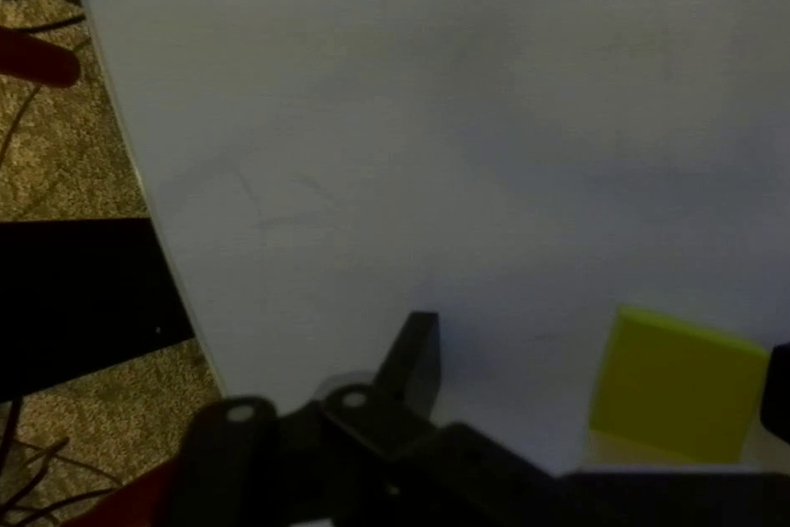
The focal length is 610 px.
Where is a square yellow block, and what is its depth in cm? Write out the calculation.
Pixel: (683, 385)
Edge pixels: (600, 367), (756, 411)
Size in the image = √((756 - 600)² + (411 - 367)²) = 162 px
Physical size ≈ 3.5 cm
Depth = focal length · physical size / size in the image = 610 · 3.5 / 162 = 13.2 cm
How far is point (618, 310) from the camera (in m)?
0.148
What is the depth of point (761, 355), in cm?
13.6
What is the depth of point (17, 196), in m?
0.999
